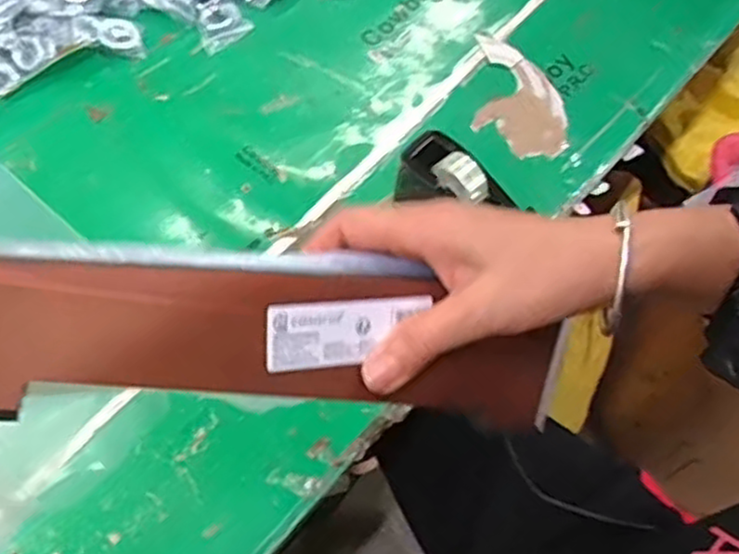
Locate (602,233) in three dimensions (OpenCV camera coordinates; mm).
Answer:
(104, -19, 322)

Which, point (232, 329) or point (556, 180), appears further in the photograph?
point (556, 180)

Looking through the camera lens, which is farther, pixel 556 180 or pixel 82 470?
pixel 556 180

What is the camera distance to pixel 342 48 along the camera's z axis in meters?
0.670

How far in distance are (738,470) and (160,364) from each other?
0.775m

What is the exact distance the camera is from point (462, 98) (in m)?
0.636

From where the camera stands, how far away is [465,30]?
26.37 inches

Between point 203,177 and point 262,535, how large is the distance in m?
0.290

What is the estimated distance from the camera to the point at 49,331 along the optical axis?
280 mm

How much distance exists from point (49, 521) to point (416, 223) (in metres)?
0.340

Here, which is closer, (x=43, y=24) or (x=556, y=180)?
(x=556, y=180)

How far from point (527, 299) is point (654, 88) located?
0.405m

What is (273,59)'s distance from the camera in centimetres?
66.9

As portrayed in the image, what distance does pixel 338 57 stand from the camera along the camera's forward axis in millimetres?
666

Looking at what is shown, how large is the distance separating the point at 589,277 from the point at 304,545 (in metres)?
0.822

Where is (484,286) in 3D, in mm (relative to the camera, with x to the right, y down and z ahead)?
(50, 4, 319)

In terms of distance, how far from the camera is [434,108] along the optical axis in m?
0.637

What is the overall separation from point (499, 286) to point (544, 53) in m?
0.408

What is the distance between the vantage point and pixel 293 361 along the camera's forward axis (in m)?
0.323

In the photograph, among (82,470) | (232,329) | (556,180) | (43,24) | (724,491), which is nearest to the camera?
(232,329)

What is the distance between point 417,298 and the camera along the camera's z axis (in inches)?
13.56

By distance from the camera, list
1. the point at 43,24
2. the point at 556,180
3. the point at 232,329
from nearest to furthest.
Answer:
the point at 232,329
the point at 556,180
the point at 43,24

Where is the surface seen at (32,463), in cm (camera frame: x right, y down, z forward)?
(-23.2, 13.0, 51.9)
